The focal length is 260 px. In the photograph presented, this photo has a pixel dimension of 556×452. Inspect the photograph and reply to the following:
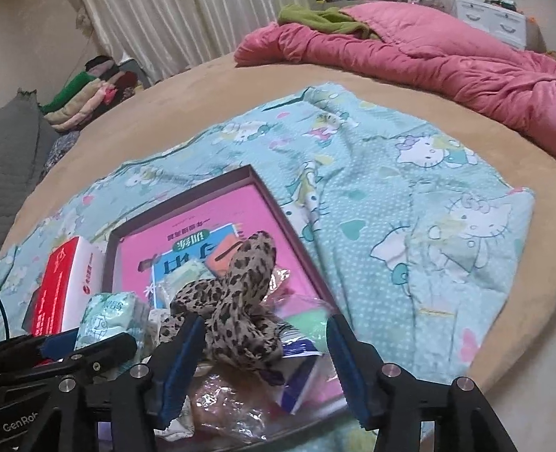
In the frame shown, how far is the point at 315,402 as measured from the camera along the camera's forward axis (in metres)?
0.16

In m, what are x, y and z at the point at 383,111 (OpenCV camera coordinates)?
(0.186, -0.205, 0.408)

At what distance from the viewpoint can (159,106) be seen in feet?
2.95

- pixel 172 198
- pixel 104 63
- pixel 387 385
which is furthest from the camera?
pixel 104 63

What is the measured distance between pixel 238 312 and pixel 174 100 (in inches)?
39.61

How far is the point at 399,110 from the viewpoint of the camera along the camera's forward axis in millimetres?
439

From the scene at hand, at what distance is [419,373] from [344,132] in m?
0.35

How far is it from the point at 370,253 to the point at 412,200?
0.299ft

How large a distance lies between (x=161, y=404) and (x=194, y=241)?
26.2 centimetres

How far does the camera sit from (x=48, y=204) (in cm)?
61.2

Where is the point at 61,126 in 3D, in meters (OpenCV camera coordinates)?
(-1.521, -0.763, 1.303)

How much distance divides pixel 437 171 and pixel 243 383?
32.0cm

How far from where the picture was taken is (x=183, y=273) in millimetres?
243

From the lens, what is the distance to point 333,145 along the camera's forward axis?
382mm

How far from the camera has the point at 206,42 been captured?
7.110 feet

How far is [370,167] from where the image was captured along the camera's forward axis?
322mm

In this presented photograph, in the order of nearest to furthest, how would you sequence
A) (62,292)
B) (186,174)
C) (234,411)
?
1. (234,411)
2. (62,292)
3. (186,174)

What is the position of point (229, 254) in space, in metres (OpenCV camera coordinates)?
(-0.049, 0.028, 0.259)

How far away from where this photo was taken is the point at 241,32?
224.0 centimetres

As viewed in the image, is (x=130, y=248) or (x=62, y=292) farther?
(x=130, y=248)

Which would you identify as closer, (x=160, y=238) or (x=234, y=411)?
(x=234, y=411)

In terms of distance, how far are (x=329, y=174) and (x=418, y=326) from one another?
0.21m

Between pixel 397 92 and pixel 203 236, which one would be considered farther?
pixel 397 92
